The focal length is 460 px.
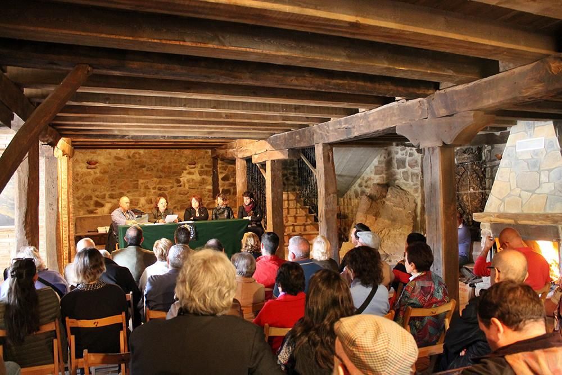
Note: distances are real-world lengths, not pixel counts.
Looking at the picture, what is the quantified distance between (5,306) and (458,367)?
2.51 m

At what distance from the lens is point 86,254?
117 inches

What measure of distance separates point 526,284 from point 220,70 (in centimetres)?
257

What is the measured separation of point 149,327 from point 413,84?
3.52 meters

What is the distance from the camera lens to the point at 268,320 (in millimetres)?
2518

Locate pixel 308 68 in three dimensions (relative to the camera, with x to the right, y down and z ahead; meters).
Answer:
(0.23, -1.00, 3.85)

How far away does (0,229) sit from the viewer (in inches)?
310

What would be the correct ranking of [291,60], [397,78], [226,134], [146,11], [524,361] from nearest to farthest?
[524,361], [146,11], [291,60], [397,78], [226,134]

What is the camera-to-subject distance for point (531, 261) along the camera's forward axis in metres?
3.73

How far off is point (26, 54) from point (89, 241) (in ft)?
6.57

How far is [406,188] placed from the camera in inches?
364

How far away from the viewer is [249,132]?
7207 mm

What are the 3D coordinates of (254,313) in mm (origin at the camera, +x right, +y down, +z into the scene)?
(-188, 889, 3227)

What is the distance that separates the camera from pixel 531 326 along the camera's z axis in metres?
1.56

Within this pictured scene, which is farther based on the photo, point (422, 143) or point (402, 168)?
point (402, 168)

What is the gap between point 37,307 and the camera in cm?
272

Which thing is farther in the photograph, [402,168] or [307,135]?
[402,168]

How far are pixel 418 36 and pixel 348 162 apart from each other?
7.22 meters

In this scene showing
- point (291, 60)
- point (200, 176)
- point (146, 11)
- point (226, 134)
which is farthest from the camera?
point (200, 176)

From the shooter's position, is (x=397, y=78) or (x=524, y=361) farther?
(x=397, y=78)

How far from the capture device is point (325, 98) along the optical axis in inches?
188

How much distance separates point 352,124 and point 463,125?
1697 mm

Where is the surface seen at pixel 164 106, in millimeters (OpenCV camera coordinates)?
(-1237, -863, 4871)
